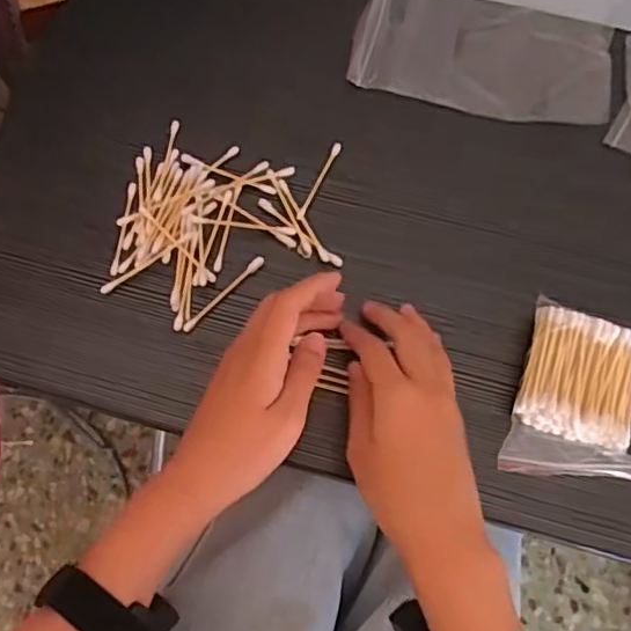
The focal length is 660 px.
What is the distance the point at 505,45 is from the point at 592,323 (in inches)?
9.16

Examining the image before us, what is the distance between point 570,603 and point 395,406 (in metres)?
0.648

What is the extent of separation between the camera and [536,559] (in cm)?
86.2

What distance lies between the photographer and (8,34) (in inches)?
22.39

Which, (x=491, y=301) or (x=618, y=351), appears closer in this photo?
(x=618, y=351)

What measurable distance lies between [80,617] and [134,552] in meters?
0.039

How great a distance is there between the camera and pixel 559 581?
853mm

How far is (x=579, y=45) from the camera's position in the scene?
1.724 feet

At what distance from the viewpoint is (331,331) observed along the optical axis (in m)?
0.418

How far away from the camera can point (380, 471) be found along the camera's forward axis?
1.116 ft

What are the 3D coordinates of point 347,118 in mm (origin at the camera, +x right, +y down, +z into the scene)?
(21, -138, 490)

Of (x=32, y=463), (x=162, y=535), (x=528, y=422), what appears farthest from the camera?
(x=32, y=463)

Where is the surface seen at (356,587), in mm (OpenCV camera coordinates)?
(27, 181, 428)

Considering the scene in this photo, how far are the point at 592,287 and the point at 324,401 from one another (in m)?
0.190

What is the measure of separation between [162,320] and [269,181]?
121mm

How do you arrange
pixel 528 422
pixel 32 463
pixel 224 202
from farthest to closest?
pixel 32 463, pixel 224 202, pixel 528 422

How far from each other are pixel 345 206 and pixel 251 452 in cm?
20.6

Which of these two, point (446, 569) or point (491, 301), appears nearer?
point (446, 569)

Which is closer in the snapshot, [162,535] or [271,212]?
[162,535]

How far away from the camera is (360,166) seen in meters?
0.481

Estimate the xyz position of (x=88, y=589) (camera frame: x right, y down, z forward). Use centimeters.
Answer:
(-10.9, 13.2, 29.7)

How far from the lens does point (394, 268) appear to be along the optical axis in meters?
0.467

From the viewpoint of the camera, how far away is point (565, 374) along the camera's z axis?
40.5 cm
